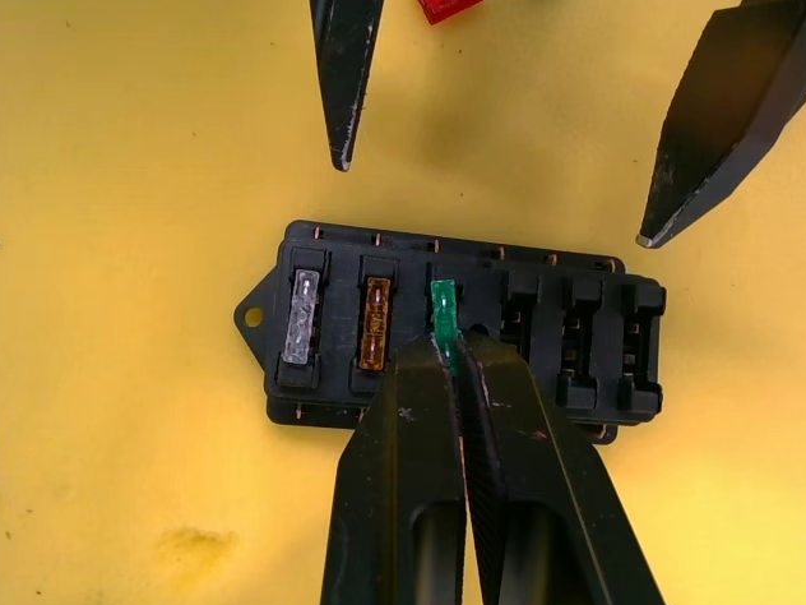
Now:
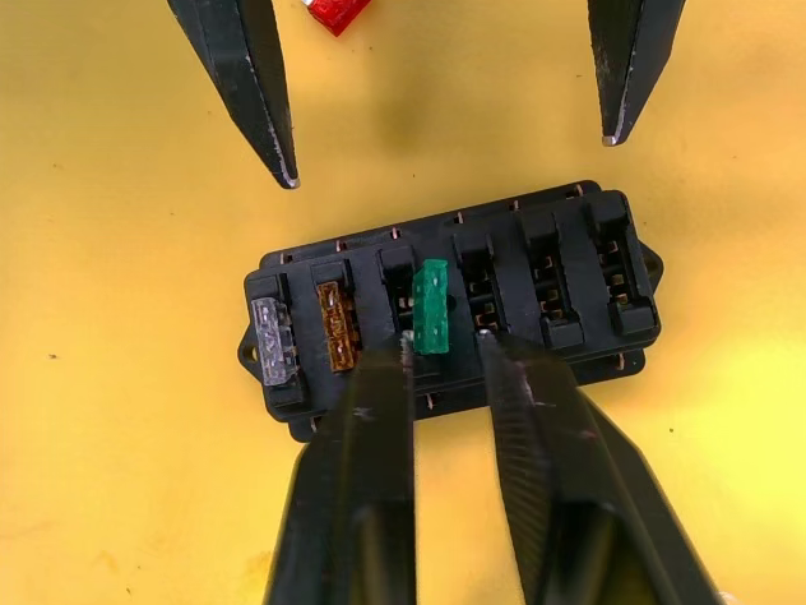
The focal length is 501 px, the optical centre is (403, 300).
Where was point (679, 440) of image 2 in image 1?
hidden
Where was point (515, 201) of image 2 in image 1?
[553, 254]
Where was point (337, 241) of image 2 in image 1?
[377, 234]
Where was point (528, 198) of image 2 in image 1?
[563, 256]
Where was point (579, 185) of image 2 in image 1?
[613, 261]
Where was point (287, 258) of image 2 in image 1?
[319, 233]
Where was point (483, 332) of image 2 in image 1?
hidden
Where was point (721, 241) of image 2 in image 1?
[702, 350]
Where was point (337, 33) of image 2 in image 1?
[433, 21]
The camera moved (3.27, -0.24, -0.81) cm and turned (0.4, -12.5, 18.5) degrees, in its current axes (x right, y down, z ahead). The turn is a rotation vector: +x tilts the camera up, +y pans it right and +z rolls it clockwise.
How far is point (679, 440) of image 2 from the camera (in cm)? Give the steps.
Match in image 1: hidden, so can't triangulate
Estimated depth ≈ 12.6 cm
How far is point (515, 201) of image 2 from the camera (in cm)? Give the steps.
Match in image 1: (553, 254)
Lens distortion: small
Corrected for the turn = (553, 254) rotated by (-0.4, 12.5, -18.5) degrees = (655, 186)
Disparity in x = 655 − 515 = 140 px
Pixels from centre = 655 − 403 = 252 px
Depth = (focal length × move right − pixels from centre × move ahead) / disparity = (501 × 3.27 − 252 × (-0.81)) / 140 = (1638.27 − (-204.12)) / 140 = 1842.39 / 140 = 13.2 cm
